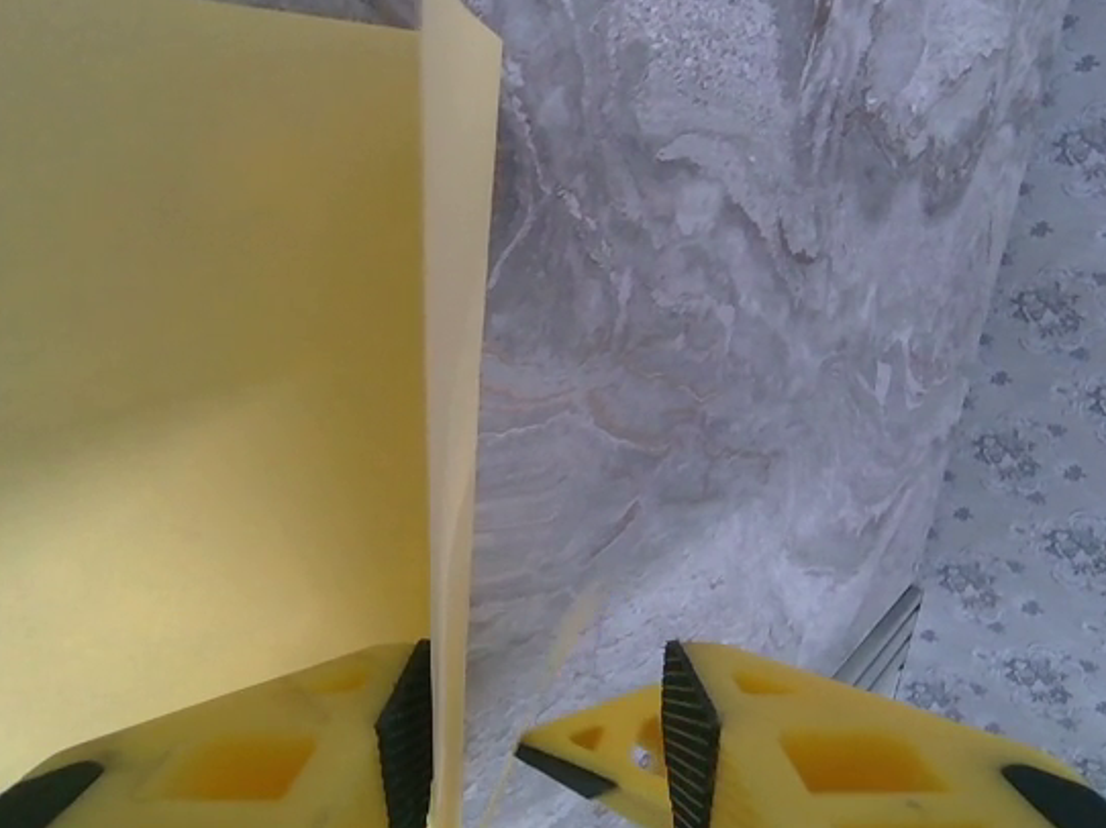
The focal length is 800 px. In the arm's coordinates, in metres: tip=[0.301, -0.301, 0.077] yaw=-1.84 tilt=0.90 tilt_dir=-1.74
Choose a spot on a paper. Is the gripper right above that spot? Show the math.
Paper: pixel (149, 260)
Where the gripper would land: (252, 517)
Offset right in the picture ≈ -0.010 m
Offset up in the picture ≈ 0.044 m
Picture right, in the arm's axes = (cos(yaw), sin(yaw)) = (cos(-1.84), sin(-1.84)) = (-0.266, -0.964)
Picture up, in the arm's axes = (-sin(yaw), cos(yaw)) = (0.964, -0.266)
Move = offset right · picture right + offset up · picture up = -0.010 · (-0.266, -0.964) + 0.044 · (0.964, -0.266) = (0.045, -0.002) m
Target = tip + move = (0.301, -0.301) + (0.045, -0.002) = (0.346, -0.303) m
Distance to move = √(0.045² + (-0.002)²) = 0.045 m
Lined up (within 0.02 m)? 0.045 ≥ 0.02, so no
